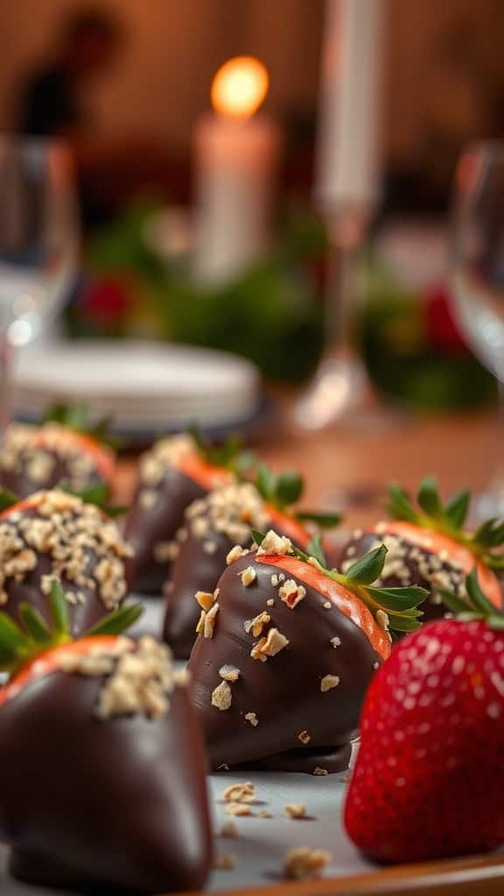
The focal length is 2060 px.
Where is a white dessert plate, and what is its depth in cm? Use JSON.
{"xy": [138, 381], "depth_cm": 128.4}
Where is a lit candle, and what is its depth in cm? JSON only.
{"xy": [234, 173], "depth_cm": 165.8}
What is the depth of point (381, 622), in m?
0.819
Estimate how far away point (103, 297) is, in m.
1.556
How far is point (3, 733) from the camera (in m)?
0.746
